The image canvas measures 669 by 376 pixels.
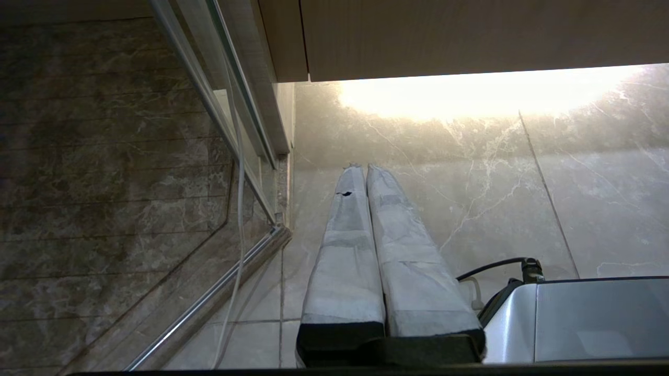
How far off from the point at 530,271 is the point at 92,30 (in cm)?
106.2

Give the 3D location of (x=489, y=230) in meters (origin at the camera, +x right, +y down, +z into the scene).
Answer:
(0.293, 0.068, 0.631)

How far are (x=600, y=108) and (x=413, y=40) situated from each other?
58.3 centimetres

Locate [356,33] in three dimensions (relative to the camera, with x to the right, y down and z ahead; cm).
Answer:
(3.4, -23.2, 49.0)

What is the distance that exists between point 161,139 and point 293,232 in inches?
13.50

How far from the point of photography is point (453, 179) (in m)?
0.680

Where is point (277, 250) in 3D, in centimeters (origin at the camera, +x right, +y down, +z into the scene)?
(-9.8, 10.1, 60.8)

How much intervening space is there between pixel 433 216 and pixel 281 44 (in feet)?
1.316

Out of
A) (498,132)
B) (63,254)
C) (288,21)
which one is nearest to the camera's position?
(288,21)

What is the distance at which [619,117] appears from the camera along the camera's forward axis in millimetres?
778

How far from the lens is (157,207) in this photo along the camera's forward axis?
2.052 ft

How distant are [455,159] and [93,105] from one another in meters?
0.786

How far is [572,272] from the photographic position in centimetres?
58.8

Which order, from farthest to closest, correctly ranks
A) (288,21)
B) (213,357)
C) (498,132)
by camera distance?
(498,132)
(213,357)
(288,21)

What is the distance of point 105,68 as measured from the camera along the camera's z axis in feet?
2.575

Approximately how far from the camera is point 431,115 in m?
0.748

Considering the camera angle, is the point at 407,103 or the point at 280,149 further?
the point at 407,103

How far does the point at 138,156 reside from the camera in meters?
0.678

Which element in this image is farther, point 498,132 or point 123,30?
point 123,30

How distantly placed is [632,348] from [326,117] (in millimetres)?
607

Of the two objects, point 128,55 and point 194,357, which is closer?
point 194,357

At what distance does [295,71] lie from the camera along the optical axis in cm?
54.5

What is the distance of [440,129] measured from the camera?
73.3 centimetres
